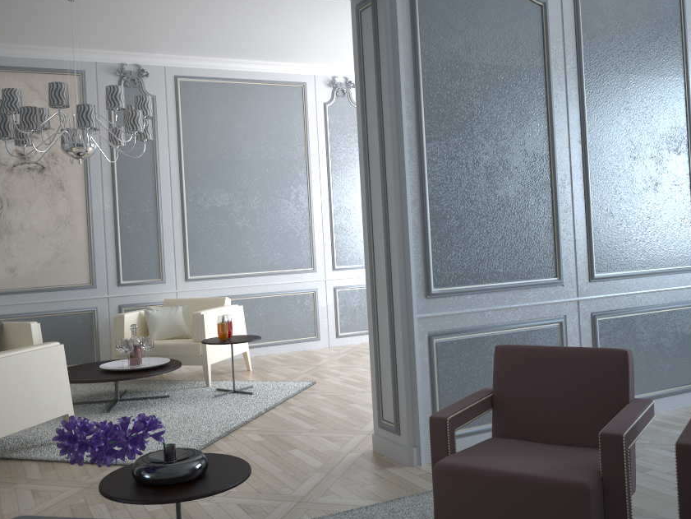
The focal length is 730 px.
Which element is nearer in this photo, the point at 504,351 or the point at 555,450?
the point at 555,450

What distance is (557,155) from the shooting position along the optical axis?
12.1 ft

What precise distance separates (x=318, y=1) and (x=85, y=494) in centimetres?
362

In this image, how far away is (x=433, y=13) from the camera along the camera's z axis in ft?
11.0

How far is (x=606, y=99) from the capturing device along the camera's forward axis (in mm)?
3839

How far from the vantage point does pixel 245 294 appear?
6.74 m

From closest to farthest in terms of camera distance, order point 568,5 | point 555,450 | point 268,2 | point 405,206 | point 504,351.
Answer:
point 555,450 → point 504,351 → point 405,206 → point 568,5 → point 268,2

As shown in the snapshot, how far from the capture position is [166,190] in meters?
6.41

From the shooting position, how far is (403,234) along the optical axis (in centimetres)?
328

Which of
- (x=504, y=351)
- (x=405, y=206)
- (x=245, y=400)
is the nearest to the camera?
(x=504, y=351)

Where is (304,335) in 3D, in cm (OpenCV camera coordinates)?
(-40, 73, 702)

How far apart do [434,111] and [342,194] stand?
3.90m

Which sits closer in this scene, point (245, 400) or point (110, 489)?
point (110, 489)

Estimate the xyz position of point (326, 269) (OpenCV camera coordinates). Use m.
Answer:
(-0.19, 0.10, 7.13)

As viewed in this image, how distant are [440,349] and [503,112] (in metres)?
1.18

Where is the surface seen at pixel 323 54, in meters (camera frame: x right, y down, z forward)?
(-0.20, -1.88, 6.64)

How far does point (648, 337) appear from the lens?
3.97 metres

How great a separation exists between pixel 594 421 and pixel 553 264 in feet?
4.70

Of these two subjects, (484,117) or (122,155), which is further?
(122,155)

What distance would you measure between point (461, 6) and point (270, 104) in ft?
12.1

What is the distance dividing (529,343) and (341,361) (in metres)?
2.86

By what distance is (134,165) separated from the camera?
628 centimetres

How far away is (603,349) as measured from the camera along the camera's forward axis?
7.75ft
